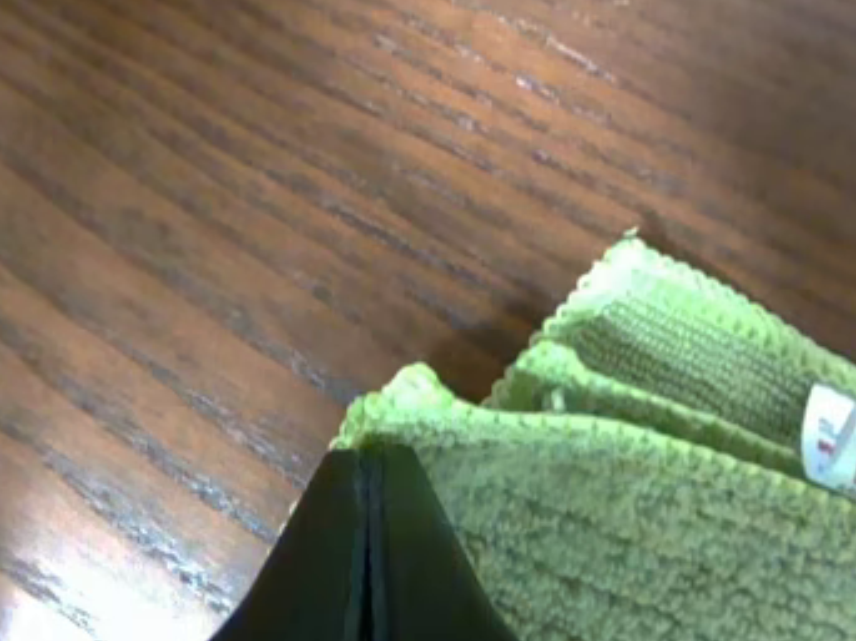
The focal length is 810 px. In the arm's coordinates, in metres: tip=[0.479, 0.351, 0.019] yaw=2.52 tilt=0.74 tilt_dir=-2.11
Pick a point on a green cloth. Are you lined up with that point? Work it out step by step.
Green cloth: at (662, 547)
Where the gripper would land if lowered vertically: (374, 506)
Error right in the image: about 0.039 m
Error up in the image: about -0.004 m
Image right, in the arm's axes = (cos(yaw), sin(yaw)) = (cos(2.52), sin(2.52)) = (-0.813, 0.582)
Image up, in the arm's axes = (-sin(yaw), cos(yaw)) = (-0.582, -0.813)
Move = error right * image right + error up * image up = 0.039 * (-0.813, 0.582) + (-0.004) * (-0.582, -0.813) = (-0.029, 0.026) m
Target = tip + move = (0.479, 0.351) + (-0.029, 0.026) = (0.450, 0.377) m
Length of the move = sqrt((-0.029)^2 + 0.026^2) = 0.039 m
Lined up (within 0.02 m)? 0.039 >= 0.02, so no
